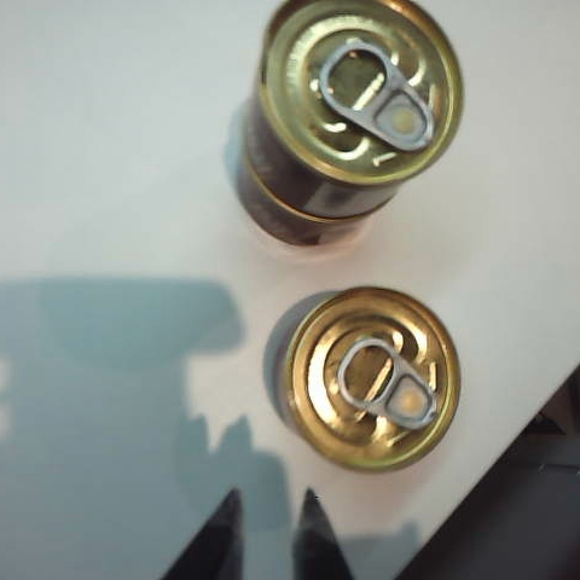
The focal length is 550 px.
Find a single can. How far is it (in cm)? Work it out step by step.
Location: (375, 378)
Endpoints: (305, 316), (438, 442)
Size in pixels = √((438 - 305)² + (442 - 316)²) = 183 px
Actual size ≈ 5.4 cm
Depth = focal length · actual size / size in pixels = 550 · 5.4 / 183 = 16.2 cm
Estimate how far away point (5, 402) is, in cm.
17.2
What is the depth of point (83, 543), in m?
0.171
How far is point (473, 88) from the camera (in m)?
0.227
